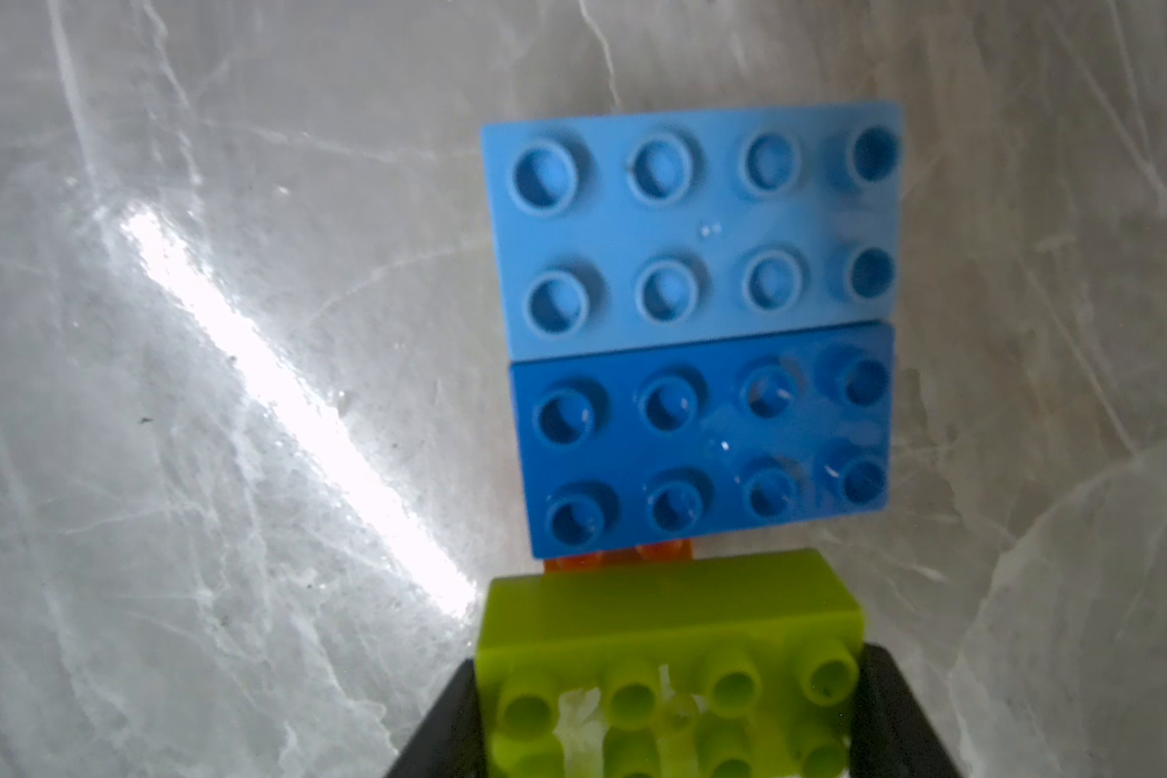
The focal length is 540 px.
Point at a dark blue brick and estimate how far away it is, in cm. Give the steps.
Pixel: (701, 437)
Opposite edges: (522, 462), (889, 417)
Apparent span = sqrt((889 - 522)^2 + (462 - 417)^2) = 370 px
Real span: about 6.0 cm
Distance = focal length * real span / apparent span = 540 * 6.0 / 370 = 8.8 cm
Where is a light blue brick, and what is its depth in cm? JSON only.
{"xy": [693, 223], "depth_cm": 8.0}
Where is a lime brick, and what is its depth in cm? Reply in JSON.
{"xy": [668, 612], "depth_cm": 8.6}
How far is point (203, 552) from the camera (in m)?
0.121
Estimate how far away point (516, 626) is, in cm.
8.5
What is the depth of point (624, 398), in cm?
8.4
